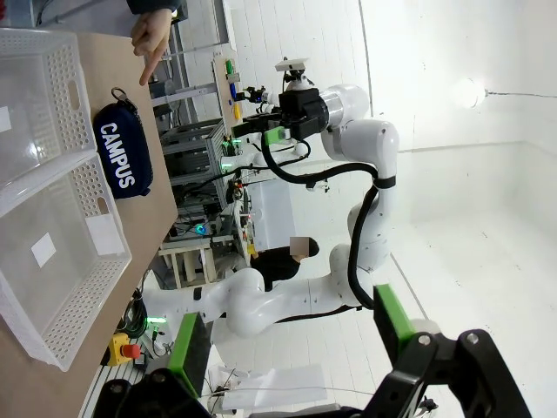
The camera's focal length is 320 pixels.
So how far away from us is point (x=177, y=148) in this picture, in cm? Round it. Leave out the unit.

236

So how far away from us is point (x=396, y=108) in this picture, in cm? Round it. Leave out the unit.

388

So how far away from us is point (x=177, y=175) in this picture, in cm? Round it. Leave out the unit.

258

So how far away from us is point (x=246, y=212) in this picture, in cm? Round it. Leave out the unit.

280

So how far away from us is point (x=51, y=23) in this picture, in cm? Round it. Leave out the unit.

85

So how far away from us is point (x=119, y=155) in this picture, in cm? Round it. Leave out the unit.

61

